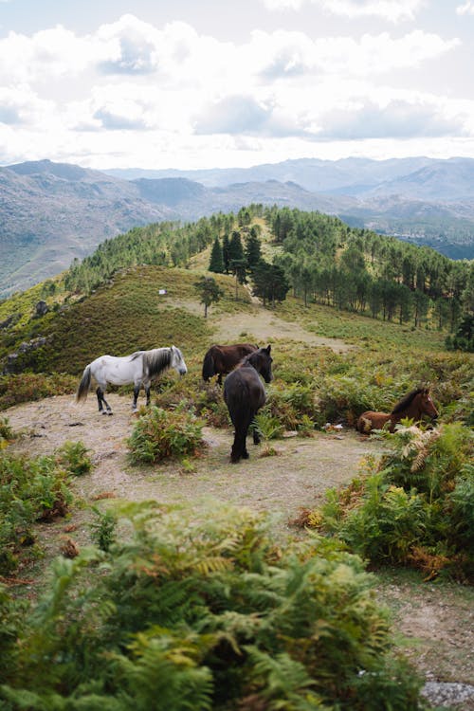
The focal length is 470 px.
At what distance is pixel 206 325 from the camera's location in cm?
6338

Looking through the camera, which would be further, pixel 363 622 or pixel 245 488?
pixel 245 488

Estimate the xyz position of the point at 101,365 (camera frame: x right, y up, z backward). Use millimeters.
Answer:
(-5188, -382, -18172)

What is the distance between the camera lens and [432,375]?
16312 mm

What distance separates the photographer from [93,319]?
66.5 meters

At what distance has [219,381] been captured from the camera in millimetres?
19297

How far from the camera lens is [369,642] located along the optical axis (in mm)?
3629

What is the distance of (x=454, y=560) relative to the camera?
20.0 ft

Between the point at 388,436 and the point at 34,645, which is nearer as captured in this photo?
the point at 34,645

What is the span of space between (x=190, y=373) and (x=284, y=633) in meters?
19.3

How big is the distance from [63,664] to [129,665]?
2.87 ft

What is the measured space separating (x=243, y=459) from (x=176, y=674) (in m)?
8.55

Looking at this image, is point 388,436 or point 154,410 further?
point 154,410

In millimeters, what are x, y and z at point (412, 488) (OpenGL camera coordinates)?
(2561, -1940, -6891)

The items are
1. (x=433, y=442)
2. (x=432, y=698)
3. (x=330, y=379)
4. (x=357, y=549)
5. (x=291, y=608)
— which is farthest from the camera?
(x=330, y=379)

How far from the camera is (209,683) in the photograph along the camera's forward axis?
111 inches

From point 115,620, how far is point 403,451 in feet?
17.9

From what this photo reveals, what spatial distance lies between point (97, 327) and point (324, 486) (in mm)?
58962

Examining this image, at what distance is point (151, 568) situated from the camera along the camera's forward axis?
358cm

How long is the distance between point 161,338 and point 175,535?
181 feet

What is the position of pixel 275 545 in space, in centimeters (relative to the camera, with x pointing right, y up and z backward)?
(36, -178, -443)

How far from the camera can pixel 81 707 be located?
2.78m

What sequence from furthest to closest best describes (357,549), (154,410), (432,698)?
(154,410) > (357,549) > (432,698)
